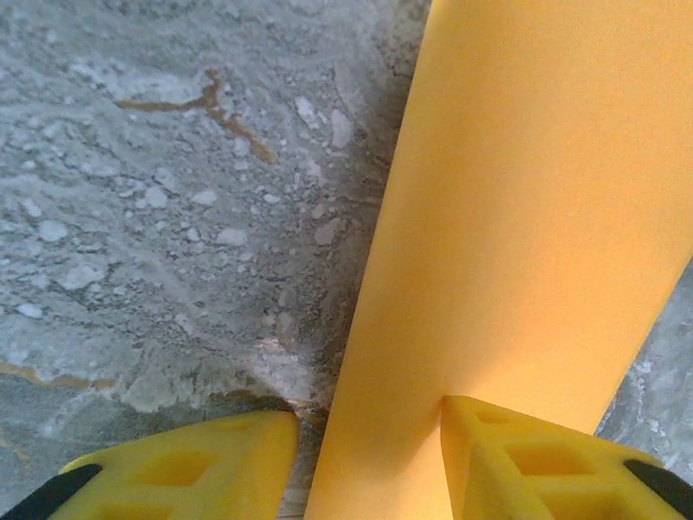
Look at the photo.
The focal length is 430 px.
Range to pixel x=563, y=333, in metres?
approx. 0.102 m
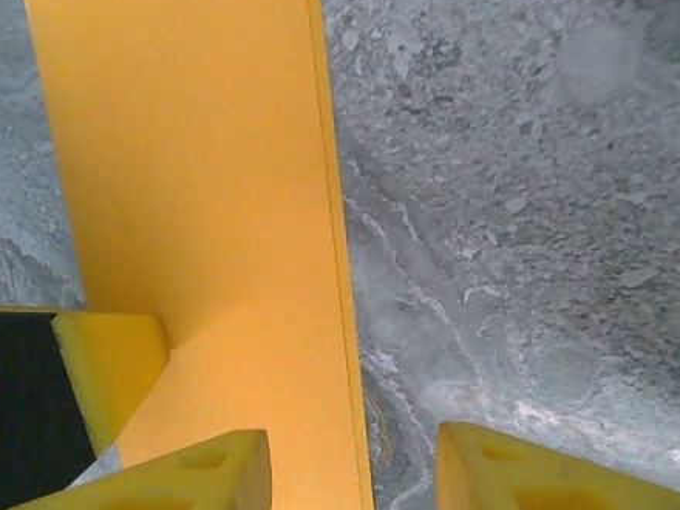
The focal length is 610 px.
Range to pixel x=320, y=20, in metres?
approx. 0.120 m
